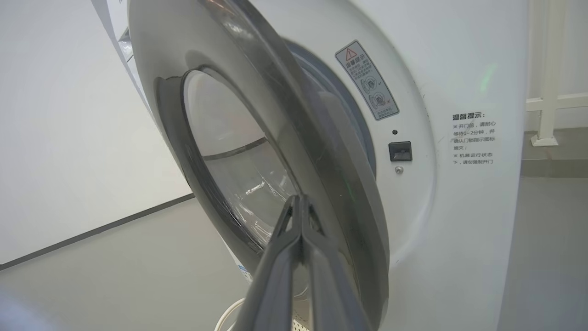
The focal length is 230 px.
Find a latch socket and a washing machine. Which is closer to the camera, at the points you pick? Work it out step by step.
Latch socket: pixel (399, 151), depth ≈ 21.9 cm
Washing machine: pixel (468, 220), depth ≈ 19.5 cm
Comparison: 19.5 < 21.9
Closer to the camera: washing machine
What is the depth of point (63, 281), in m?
1.146
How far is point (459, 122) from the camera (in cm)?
16.6
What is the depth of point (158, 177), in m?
1.640
